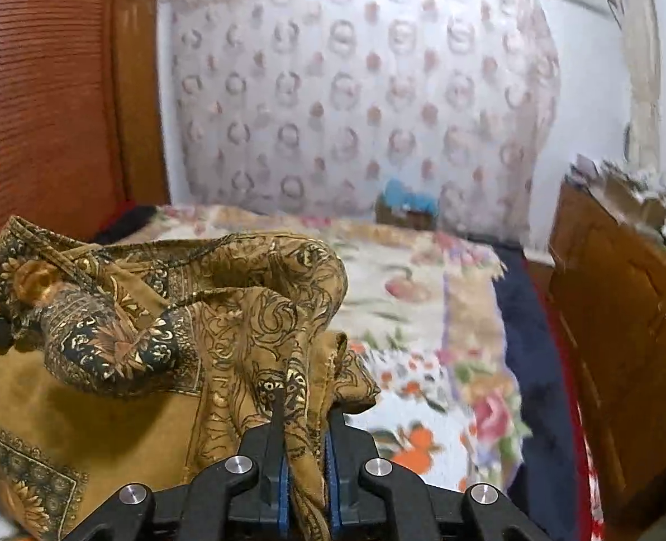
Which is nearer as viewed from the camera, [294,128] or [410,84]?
[410,84]

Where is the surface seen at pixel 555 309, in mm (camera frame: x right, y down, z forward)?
(1236, 180, 1611)

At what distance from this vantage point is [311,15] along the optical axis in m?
1.53

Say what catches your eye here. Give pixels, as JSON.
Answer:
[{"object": "paisley cloth", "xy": [119, 386]}]

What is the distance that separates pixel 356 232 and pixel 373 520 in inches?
48.61

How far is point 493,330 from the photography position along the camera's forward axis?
2.602 ft

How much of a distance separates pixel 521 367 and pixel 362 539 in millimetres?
760

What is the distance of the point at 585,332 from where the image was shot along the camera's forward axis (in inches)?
48.90

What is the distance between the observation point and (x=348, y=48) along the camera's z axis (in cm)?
160.0

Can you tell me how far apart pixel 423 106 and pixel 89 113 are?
5.161 feet

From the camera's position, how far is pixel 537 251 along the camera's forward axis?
180.9 centimetres

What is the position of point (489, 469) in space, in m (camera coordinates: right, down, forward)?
(0.263, 0.313, 0.449)

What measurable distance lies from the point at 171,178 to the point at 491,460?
94.63 inches

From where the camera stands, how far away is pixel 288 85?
176.2 cm

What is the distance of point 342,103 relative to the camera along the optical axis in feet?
5.78

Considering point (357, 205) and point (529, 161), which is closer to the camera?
point (529, 161)

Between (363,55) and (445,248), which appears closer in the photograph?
(445,248)

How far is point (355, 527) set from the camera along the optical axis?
5.6cm
